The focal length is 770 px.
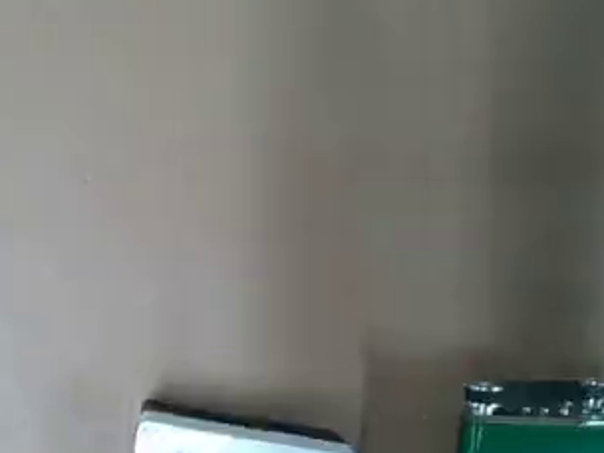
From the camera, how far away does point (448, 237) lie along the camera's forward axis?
2.138 feet

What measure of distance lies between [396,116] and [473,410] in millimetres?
236

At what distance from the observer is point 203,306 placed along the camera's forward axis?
617mm

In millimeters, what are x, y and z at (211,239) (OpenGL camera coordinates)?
(-73, -11, -618)

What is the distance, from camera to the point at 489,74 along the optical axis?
2.150ft

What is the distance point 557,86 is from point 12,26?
42.9 centimetres

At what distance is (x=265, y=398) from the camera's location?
62.6cm

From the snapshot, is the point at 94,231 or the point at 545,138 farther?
the point at 545,138

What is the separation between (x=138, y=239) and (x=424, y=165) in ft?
0.77

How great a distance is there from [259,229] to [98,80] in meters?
0.17

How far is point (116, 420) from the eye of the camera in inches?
23.82

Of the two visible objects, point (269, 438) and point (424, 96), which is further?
point (424, 96)

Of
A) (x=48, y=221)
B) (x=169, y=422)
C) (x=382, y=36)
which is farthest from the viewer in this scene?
(x=382, y=36)

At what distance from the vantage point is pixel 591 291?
67.4 centimetres

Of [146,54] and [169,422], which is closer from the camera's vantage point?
[169,422]

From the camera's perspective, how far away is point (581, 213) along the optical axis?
26.42 inches

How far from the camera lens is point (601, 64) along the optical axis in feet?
2.20

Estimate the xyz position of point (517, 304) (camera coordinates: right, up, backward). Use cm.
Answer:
(17.3, -6.6, -66.3)

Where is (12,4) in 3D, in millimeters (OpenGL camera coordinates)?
(-222, 171, -588)

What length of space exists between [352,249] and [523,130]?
0.16 meters

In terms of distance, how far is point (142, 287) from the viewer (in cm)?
60.8

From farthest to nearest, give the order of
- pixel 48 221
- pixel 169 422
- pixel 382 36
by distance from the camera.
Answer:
pixel 382 36 > pixel 48 221 > pixel 169 422

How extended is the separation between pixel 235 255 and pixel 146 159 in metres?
0.10
